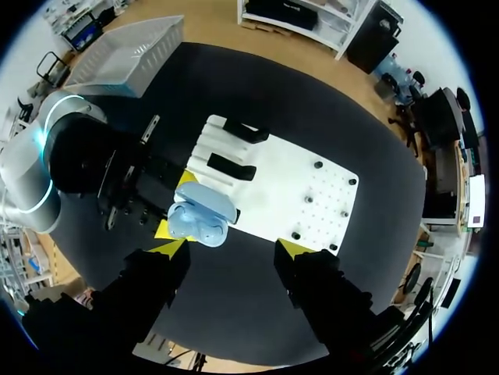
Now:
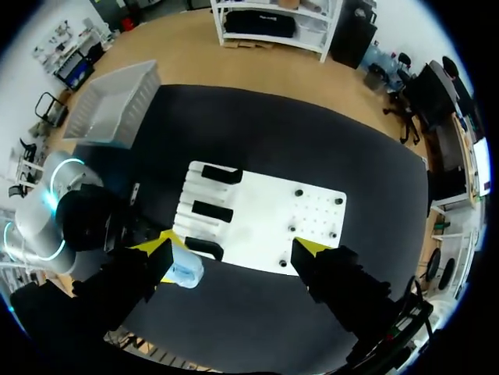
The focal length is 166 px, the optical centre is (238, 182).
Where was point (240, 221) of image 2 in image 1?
[259, 182]
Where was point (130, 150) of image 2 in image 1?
[140, 99]
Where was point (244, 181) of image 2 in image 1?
[268, 141]
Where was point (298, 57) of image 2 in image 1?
[314, 50]
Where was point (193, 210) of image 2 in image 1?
[209, 164]
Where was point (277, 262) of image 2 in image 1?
[289, 234]
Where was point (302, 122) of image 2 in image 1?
[325, 101]
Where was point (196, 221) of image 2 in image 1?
[209, 178]
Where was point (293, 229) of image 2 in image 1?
[310, 200]
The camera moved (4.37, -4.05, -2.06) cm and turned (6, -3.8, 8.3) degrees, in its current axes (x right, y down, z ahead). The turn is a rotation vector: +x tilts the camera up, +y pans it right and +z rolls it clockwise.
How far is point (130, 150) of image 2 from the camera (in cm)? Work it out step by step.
Match in image 1: (140, 99)
Lens distortion: too large to triangulate
Depth ~ 32.2 cm
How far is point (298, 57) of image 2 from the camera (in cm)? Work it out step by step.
Match in image 1: (314, 50)
Lens distortion: too large to triangulate
Depth ~ 126.7 cm
